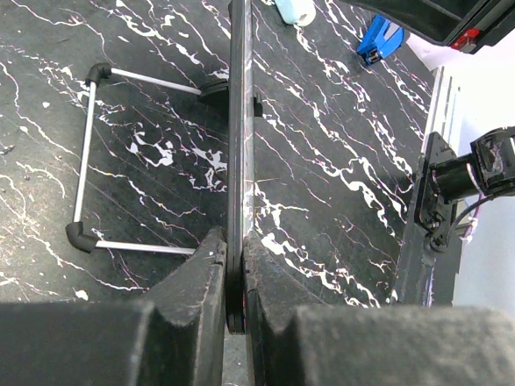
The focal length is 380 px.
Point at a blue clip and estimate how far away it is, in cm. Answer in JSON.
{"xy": [382, 42], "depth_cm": 57.8}
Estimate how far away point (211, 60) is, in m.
0.400
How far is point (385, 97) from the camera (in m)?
0.592
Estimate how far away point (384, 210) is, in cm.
50.3
